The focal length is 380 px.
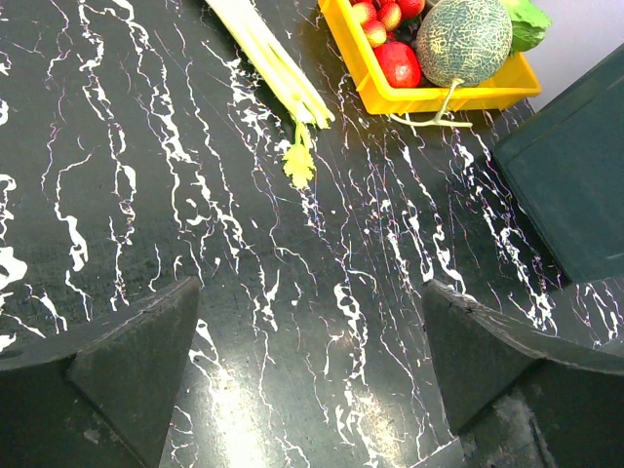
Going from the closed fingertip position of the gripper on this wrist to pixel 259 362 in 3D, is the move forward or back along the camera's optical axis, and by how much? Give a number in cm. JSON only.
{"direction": "forward", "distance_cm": 21.5}

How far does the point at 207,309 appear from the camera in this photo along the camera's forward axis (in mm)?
362

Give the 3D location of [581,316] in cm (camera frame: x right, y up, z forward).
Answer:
(41.7, -12.2, 58.4)

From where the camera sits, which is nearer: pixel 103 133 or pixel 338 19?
pixel 103 133

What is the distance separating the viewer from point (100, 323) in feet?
0.314

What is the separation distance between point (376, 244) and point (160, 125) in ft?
0.933

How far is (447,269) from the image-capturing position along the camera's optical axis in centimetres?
50.5

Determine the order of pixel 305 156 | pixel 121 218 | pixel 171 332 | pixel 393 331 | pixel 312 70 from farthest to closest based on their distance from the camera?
pixel 312 70
pixel 305 156
pixel 393 331
pixel 121 218
pixel 171 332

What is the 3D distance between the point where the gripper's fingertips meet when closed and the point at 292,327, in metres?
0.252

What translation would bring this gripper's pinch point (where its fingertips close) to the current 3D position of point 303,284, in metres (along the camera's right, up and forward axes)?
(-0.009, -0.031, 0.263)

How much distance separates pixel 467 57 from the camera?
1.544 ft

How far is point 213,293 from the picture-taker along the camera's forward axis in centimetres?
37.0

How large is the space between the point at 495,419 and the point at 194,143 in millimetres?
404

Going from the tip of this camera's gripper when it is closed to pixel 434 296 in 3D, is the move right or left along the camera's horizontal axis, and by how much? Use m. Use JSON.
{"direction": "right", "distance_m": 0.044}

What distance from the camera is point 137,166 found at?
0.386 metres

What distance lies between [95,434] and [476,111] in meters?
0.730

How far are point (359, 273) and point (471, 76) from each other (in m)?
0.300

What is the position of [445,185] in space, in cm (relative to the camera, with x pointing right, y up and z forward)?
(19.6, 7.7, 56.3)

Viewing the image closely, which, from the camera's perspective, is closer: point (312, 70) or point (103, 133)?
point (103, 133)

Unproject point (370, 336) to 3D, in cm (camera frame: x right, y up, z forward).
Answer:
(6.4, -11.0, 42.3)

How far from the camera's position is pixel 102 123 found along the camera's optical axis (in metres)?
0.387

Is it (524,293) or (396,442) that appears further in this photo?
(524,293)

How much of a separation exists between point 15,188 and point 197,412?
255mm

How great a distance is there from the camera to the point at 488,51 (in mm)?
467

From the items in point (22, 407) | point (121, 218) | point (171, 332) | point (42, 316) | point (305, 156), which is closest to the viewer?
point (22, 407)

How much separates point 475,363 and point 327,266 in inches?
13.19

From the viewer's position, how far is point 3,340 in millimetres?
291
